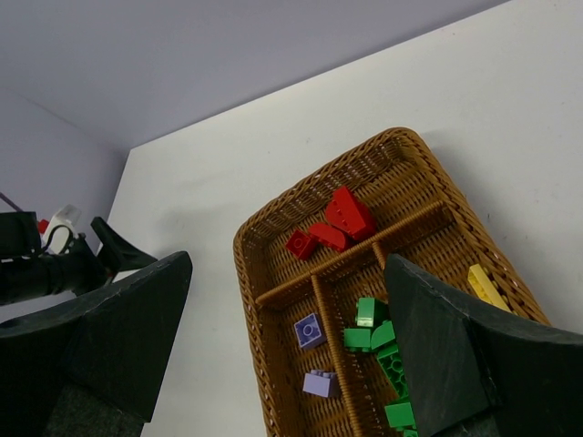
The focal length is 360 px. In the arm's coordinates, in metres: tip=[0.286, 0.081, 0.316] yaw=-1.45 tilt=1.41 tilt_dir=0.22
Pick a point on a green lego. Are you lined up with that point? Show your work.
Green lego: pixel (371, 309)
Going straight down, the gripper lands at: (454, 353)
Gap right in the picture ≈ -0.070 m
Gap up in the picture ≈ 0.045 m
Picture right, in the arm's axes = (cos(yaw), sin(yaw)) = (cos(-1.45), sin(-1.45)) = (0.121, -0.993)
Picture up, in the arm's axes = (-sin(yaw), cos(yaw)) = (0.993, 0.121)
Move = gap right × picture right + gap up × picture up = -0.070 × (0.121, -0.993) + 0.045 × (0.993, 0.121) = (0.036, 0.075) m
Target = tip + move = (0.286, 0.081) + (0.036, 0.075) = (0.322, 0.156) m
Length of the move = √(0.036² + 0.075²) = 0.083 m
Lined up (within 0.02 m)? 0.083 ≥ 0.02, so no
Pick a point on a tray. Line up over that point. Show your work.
Tray: pixel (428, 223)
Going straight down, the gripper lands at: (454, 353)
Gap right in the picture ≈ 0.007 m (measured in the arm's xy plane; from this camera angle, the point appears left of the landing spot)
Gap up in the picture ≈ 0.131 m
Picture right, in the arm's axes = (cos(yaw), sin(yaw)) = (cos(-1.45), sin(-1.45)) = (0.121, -0.993)
Picture up, in the arm's axes = (-sin(yaw), cos(yaw)) = (0.993, 0.121)
Move = gap right × picture right + gap up × picture up = 0.007 × (0.121, -0.993) + 0.131 × (0.993, 0.121) = (0.131, 0.009) m
Target = tip + move = (0.286, 0.081) + (0.131, 0.009) = (0.417, 0.090) m
Length of the move = √(0.131² + 0.009²) = 0.131 m
Already lined up (within 0.02 m)? 0.131 ≥ 0.02, so no
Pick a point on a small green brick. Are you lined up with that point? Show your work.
Small green brick: pixel (399, 411)
Going straight down, the gripper lands at: (454, 353)
Gap right in the picture ≈ -0.053 m
Gap up in the picture ≈ -0.054 m
Picture right, in the arm's axes = (cos(yaw), sin(yaw)) = (cos(-1.45), sin(-1.45)) = (0.121, -0.993)
Picture up, in the arm's axes = (-sin(yaw), cos(yaw)) = (0.993, 0.121)
Move = gap right × picture right + gap up × picture up = -0.053 × (0.121, -0.993) + (-0.054) × (0.993, 0.121) = (-0.060, 0.046) m
Target = tip + move = (0.286, 0.081) + (-0.060, 0.046) = (0.226, 0.127) m
Length of the move = √((-0.060)² + 0.046²) = 0.076 m
Lined up (within 0.02 m)? 0.076 ≥ 0.02, so no
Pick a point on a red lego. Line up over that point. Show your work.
Red lego: pixel (301, 243)
Going straight down, the gripper lands at: (454, 353)
Gap right in the picture ≈ -0.164 m
Gap up in the picture ≈ 0.150 m
Picture right, in the arm's axes = (cos(yaw), sin(yaw)) = (cos(-1.45), sin(-1.45)) = (0.121, -0.993)
Picture up, in the arm's axes = (-sin(yaw), cos(yaw)) = (0.993, 0.121)
Move = gap right × picture right + gap up × picture up = -0.164 × (0.121, -0.993) + 0.150 × (0.993, 0.121) = (0.129, 0.181) m
Target = tip + move = (0.286, 0.081) + (0.129, 0.181) = (0.415, 0.262) m
Length of the move = √(0.129² + 0.181²) = 0.222 m
Already lined up (within 0.02 m)? 0.222 ≥ 0.02, so no
